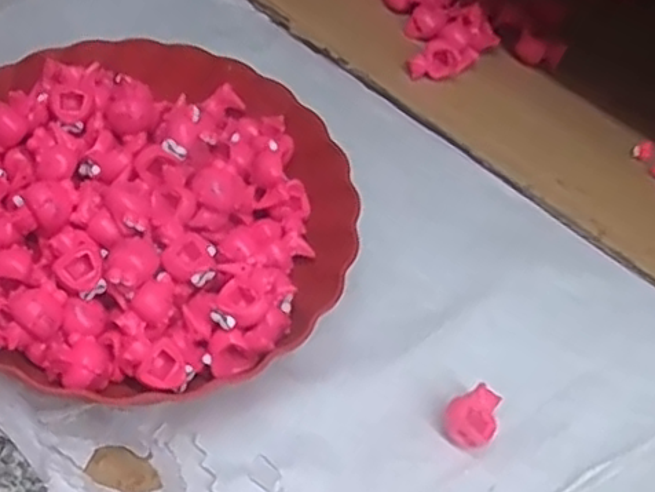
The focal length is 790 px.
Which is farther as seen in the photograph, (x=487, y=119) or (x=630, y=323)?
(x=487, y=119)

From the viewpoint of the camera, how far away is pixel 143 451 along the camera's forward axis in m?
0.379

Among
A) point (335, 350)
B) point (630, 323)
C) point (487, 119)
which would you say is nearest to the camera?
point (335, 350)

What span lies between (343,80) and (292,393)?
0.243m

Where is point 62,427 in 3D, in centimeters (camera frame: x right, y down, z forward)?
(-13.1, 9.1, 37.4)

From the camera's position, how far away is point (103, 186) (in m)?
0.405

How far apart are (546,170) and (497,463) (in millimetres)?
209

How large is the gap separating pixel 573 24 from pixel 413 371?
0.323 metres

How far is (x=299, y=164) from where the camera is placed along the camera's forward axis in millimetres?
475

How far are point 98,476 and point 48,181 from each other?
0.152 m

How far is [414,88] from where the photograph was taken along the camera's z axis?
56.9cm

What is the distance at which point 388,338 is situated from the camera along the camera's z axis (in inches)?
17.50

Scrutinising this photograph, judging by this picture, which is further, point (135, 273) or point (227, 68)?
point (227, 68)

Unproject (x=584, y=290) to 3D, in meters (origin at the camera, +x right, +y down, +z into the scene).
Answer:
(0.143, 0.027, 0.497)

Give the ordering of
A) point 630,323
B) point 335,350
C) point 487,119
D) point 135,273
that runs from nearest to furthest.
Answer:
point 135,273 → point 335,350 → point 630,323 → point 487,119

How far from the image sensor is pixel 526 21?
60.8cm

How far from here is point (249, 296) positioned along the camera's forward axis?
38.3cm

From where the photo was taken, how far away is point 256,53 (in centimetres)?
55.7

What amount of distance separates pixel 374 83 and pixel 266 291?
233mm

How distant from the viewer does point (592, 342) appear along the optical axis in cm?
47.6

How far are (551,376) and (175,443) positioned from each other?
208 mm

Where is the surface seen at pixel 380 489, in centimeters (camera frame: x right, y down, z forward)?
(2.5, 12.0, 39.7)
